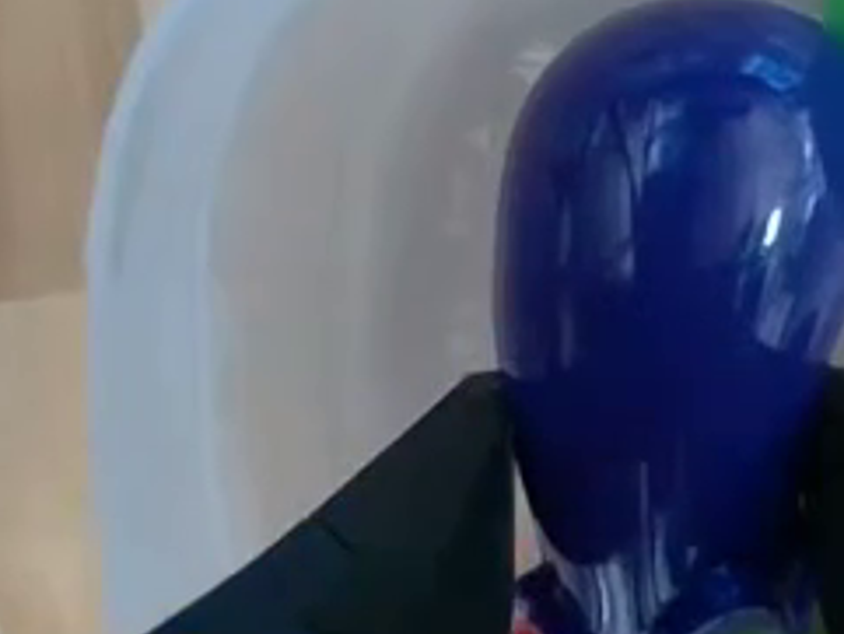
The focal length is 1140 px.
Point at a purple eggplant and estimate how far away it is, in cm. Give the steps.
Pixel: (688, 260)
Edge pixels: (502, 372), (807, 417)
Apparent size = √((807 − 502)² + (417 − 372)²) = 308 px
Actual size ≈ 2.5 cm
Depth = focal length × actual size ÷ apparent size = 1140 × 2.5 ÷ 308 = 9.3 cm
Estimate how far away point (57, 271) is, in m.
0.147
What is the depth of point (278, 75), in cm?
13.6
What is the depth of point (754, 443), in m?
0.092
